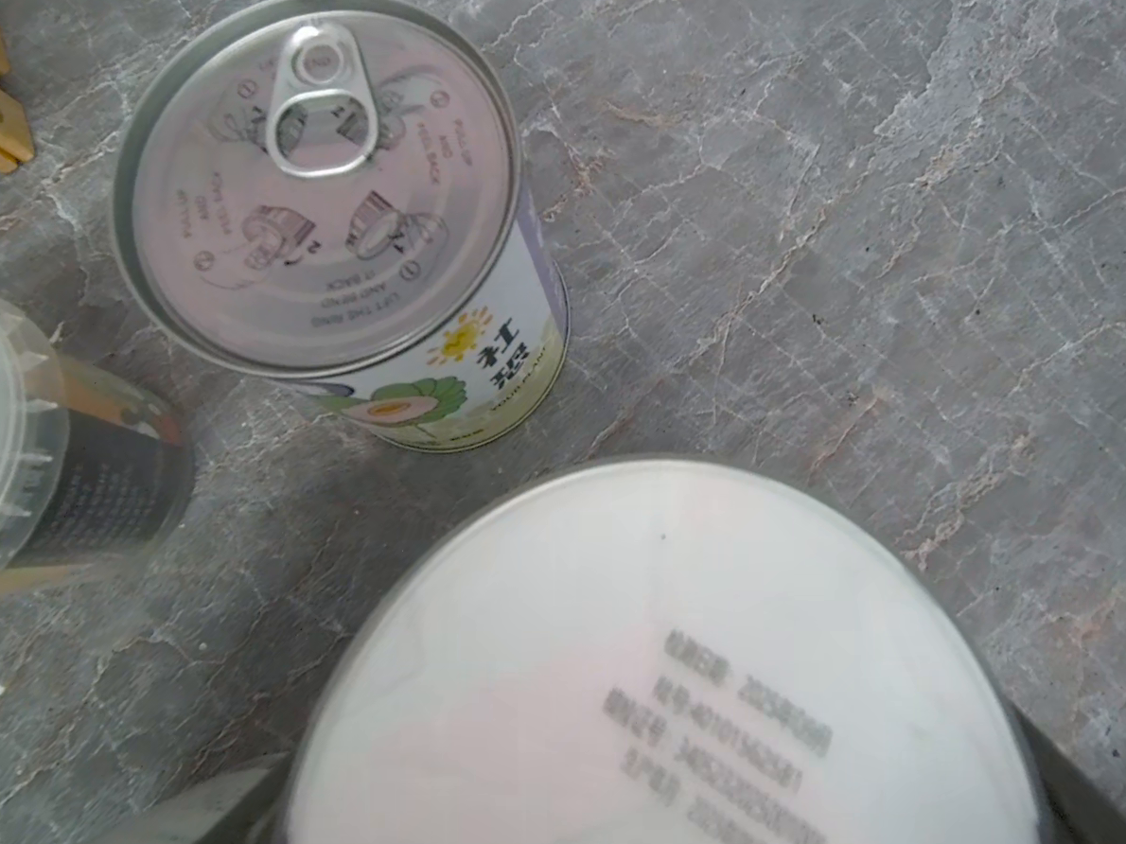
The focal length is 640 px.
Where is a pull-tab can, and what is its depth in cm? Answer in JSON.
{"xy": [314, 190], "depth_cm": 12.3}
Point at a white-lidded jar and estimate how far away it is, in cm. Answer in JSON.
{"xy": [631, 691], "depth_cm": 6.7}
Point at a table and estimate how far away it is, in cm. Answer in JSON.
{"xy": [944, 237], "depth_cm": 21.2}
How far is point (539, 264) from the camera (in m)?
0.150
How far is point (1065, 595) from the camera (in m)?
0.186
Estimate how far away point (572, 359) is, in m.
0.199
